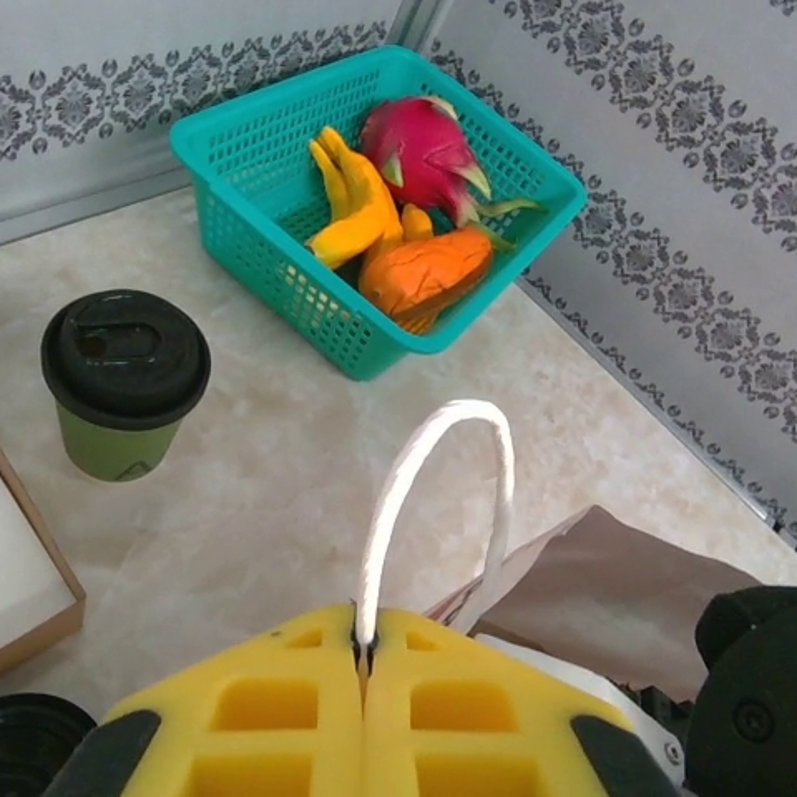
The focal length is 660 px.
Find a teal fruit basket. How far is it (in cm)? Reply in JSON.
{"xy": [286, 269], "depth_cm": 49.5}
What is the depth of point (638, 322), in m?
0.73
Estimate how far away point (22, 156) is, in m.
0.51
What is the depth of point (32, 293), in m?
0.48
